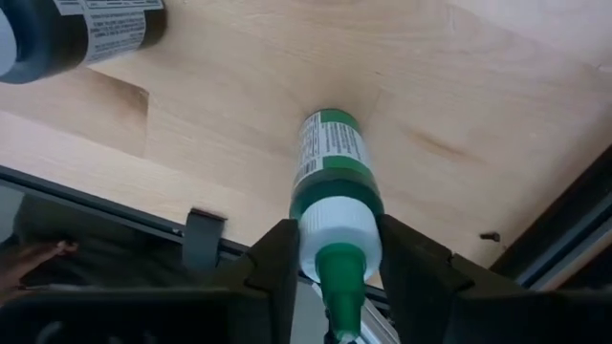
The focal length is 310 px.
How far into the scene is the spot at pixel (346, 316), counting from the camera? Give it in inches. Roughly 3.0 inches.
Camera-to-green bottle at (334, 182) range? Give it in inches. Roughly 4.1 inches.
Checking: how far is the spot at pixel (208, 47) from my camera right now? Give it in inches. Roughly 6.1 inches.
